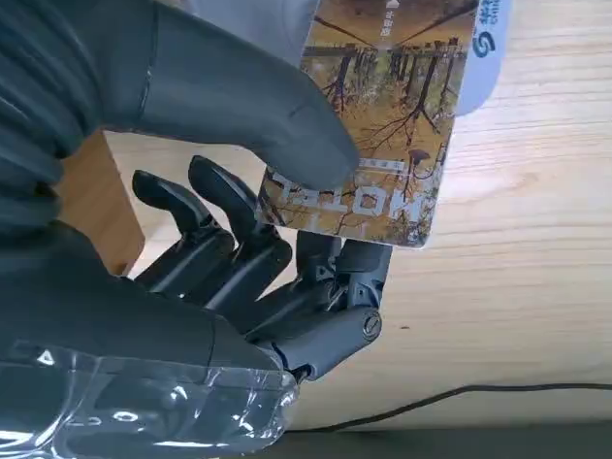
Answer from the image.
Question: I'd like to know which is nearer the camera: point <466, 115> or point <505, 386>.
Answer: point <466, 115>

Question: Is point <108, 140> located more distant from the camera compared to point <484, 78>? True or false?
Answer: true

